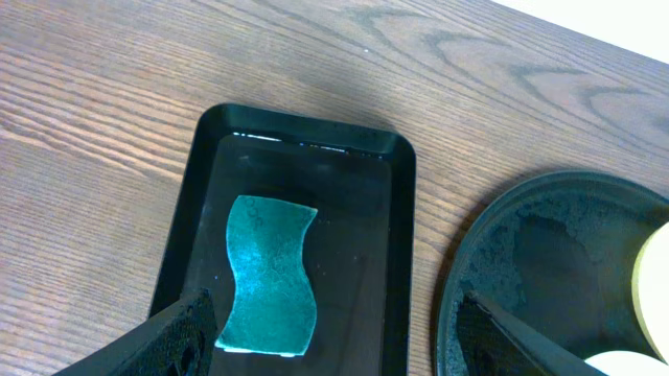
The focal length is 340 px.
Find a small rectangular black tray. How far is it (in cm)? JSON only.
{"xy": [330, 166], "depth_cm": 32.4}
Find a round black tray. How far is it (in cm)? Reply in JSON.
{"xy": [554, 240], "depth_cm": 33.9}
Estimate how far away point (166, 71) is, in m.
0.330
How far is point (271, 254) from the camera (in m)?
0.262
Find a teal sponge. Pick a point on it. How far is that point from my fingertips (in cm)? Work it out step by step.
Where the fingertips would meet: pixel (333, 308), depth ≈ 9.5 cm
Teal sponge: pixel (270, 324), depth ≈ 24.9 cm
Forward = object depth - fingertip depth = 24.9 - 9.5 = 15.4 cm
Right of the fingertips ≈ -4.8 cm
Down from the fingertips ≈ 6.6 cm
Distance = √(forward² + right² + down²) = √(15.4² + (-4.8)² + 6.6²) = 17.4 cm
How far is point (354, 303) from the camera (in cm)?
29.0
